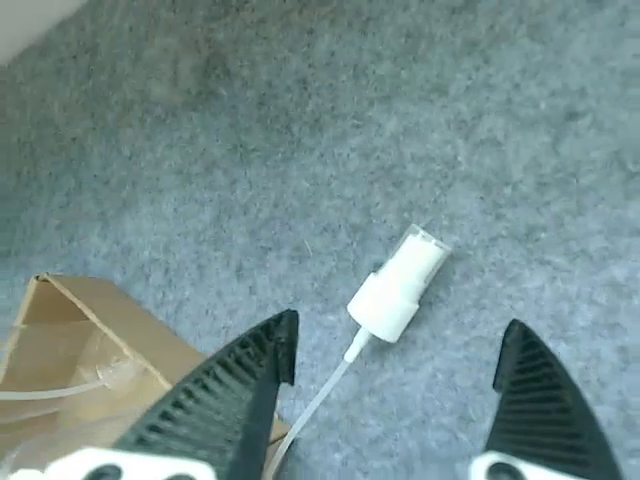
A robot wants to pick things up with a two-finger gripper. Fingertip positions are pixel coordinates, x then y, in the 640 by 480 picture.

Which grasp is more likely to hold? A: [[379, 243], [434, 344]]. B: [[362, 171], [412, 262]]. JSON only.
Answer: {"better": "A", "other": "finger_hits_object"}

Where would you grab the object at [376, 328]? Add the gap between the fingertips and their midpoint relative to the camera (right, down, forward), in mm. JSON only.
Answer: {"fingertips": [[366, 250], [454, 317]], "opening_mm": 43, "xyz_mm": [29, 16, 172]}

